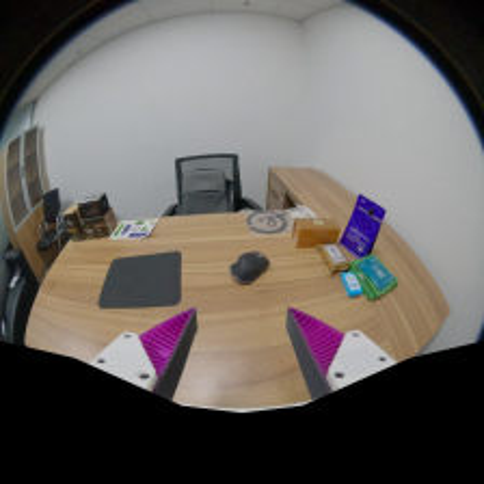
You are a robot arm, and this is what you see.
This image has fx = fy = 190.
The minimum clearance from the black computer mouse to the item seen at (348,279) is 21.6 cm.
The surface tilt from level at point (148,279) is 1°.
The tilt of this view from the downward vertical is 53°.
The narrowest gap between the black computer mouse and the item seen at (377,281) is 23.1 cm.
